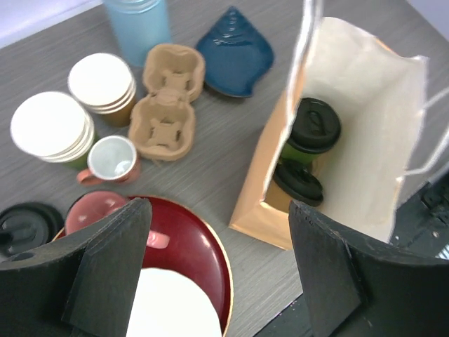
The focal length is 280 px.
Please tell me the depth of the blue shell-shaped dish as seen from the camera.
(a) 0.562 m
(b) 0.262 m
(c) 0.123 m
a
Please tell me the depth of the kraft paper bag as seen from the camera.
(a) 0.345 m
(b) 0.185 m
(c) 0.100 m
a
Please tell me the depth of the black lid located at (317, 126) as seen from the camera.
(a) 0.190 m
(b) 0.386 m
b
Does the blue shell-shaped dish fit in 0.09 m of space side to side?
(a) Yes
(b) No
b
